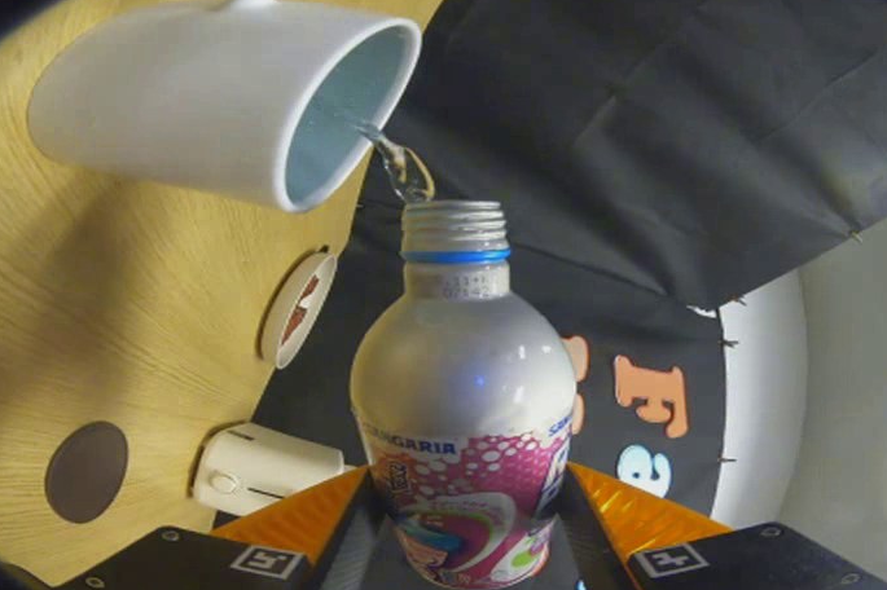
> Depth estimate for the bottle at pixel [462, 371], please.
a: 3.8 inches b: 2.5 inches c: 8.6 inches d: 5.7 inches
a
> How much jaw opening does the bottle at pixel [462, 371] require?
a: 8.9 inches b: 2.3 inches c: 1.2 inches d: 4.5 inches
b
